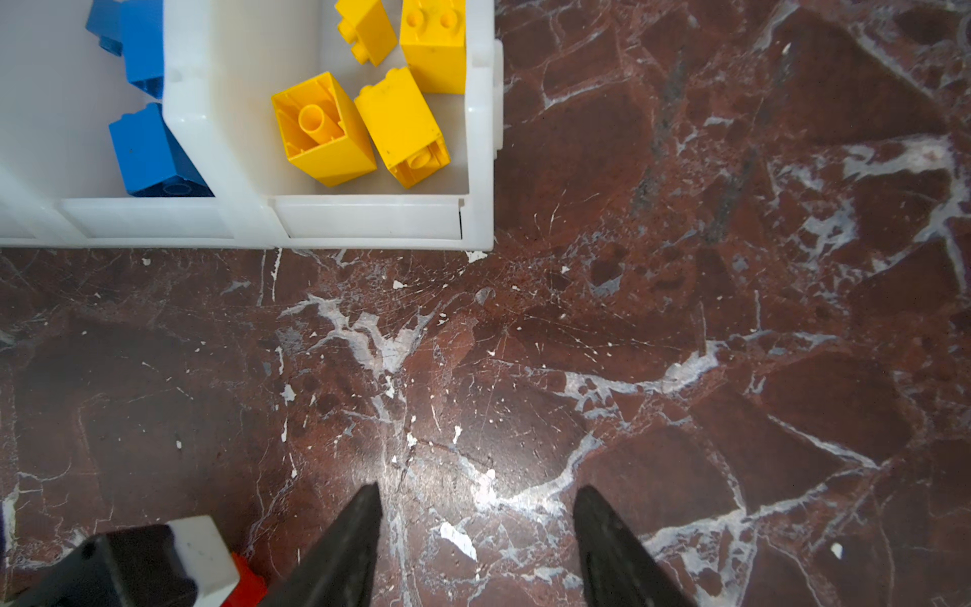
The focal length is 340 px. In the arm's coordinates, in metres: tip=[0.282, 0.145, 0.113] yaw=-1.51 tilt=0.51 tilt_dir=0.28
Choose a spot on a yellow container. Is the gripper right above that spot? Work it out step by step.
Yellow container: at (481, 131)
Where the gripper would land: (498, 403)
Gap right in the picture ≈ -0.003 m
Gap up in the picture ≈ 0.112 m
Picture right, in the arm's axes = (cos(yaw), sin(yaw)) = (cos(-1.51), sin(-1.51)) = (0.061, -0.998)
Picture up, in the arm's axes = (-sin(yaw), cos(yaw)) = (0.998, 0.061)
Move = gap right · picture right + gap up · picture up = -0.003 · (0.061, -0.998) + 0.112 · (0.998, 0.061) = (0.112, 0.010) m
Target = tip + move = (0.282, 0.145) + (0.112, 0.010) = (0.394, 0.155) m
Distance to move = √(0.112² + 0.010²) = 0.112 m
Lined up (within 0.02 m)? 0.112 ≥ 0.02, so no
